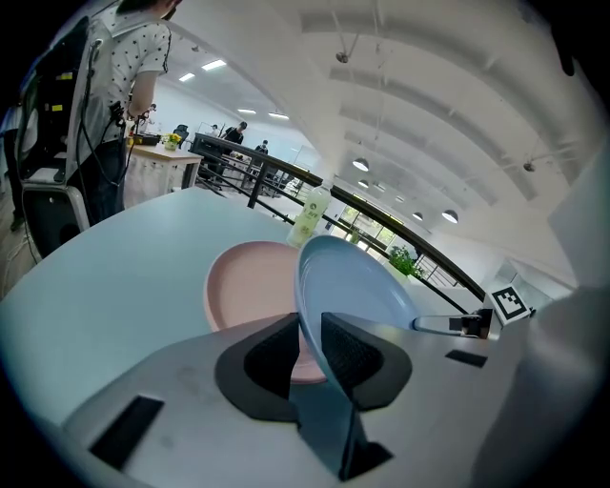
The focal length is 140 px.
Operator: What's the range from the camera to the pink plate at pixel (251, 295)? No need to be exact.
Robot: 20 centimetres from the camera.
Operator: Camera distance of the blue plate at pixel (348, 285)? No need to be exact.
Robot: I'd say 17 centimetres.
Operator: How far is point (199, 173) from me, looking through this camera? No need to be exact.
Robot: 206 centimetres or so.
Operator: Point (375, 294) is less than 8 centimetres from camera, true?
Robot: No.
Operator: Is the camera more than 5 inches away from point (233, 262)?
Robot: Yes.
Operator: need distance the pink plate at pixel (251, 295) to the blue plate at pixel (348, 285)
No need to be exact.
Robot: Somewhere around 14 centimetres.
